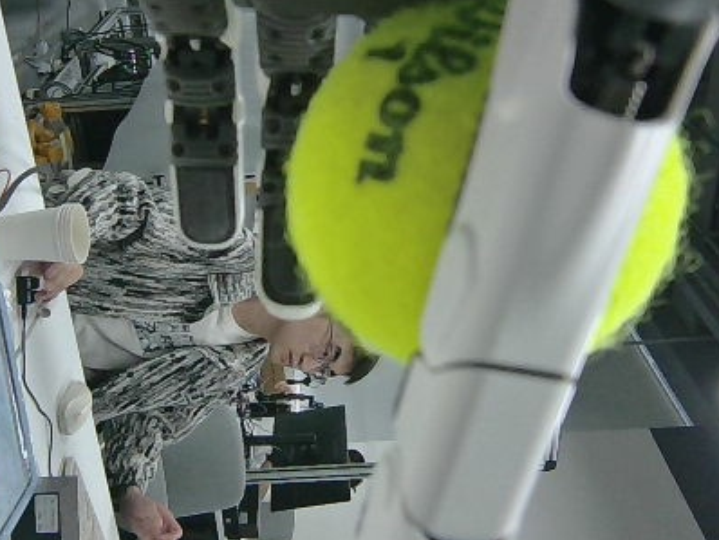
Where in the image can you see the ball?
[369, 208]

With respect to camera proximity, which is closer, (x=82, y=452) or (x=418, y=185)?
(x=418, y=185)

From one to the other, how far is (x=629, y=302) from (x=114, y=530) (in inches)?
64.84

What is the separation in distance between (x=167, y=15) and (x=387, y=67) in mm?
55

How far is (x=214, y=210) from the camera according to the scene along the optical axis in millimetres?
221

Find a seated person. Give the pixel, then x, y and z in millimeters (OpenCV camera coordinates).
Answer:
(168, 318), at (-391, 100, 1697)

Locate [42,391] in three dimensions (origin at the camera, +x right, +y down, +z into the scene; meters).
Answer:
(-0.482, 0.185, 1.252)

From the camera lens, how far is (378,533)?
138 mm

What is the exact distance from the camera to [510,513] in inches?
5.15

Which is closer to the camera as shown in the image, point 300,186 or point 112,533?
point 300,186

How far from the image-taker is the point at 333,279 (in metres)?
0.142

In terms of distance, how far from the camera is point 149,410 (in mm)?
1762

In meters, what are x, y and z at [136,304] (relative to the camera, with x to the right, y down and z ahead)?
(-0.450, 0.070, 1.664)

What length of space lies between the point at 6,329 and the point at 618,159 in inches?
41.88

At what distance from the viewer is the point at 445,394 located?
121 millimetres

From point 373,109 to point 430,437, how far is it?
50 mm

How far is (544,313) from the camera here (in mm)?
112

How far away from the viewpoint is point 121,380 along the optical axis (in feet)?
5.689
